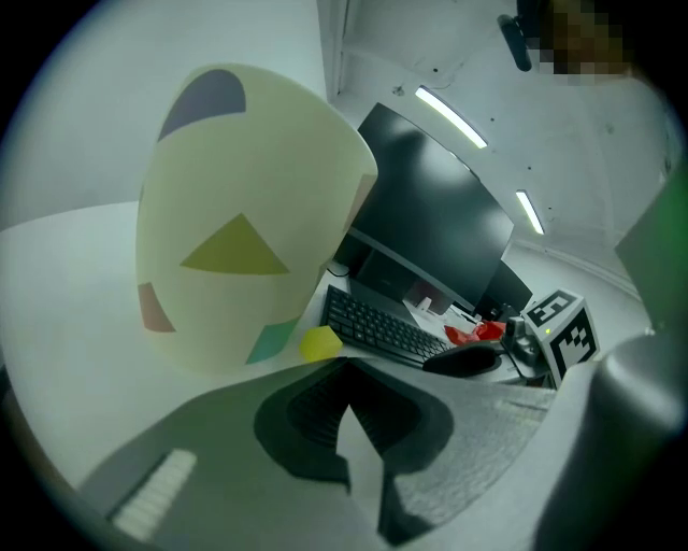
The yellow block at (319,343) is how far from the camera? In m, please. About 0.15 meters from the camera.
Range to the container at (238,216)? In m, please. The container at (238,216) sits about 0.06 meters away.
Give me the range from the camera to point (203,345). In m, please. The depth is 0.08 meters.
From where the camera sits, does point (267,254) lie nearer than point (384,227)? Yes.
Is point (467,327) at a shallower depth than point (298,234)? No.
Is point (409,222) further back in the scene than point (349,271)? No.
